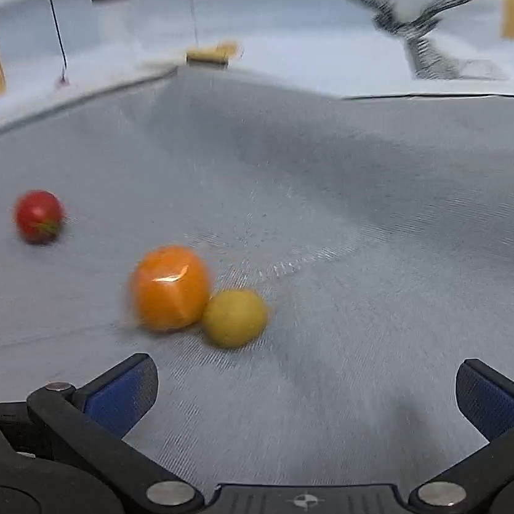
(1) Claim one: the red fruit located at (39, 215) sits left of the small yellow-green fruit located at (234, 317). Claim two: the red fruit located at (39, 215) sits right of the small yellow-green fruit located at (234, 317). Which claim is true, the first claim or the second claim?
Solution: the first claim
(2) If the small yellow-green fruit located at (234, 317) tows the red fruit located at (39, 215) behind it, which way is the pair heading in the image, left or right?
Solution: right
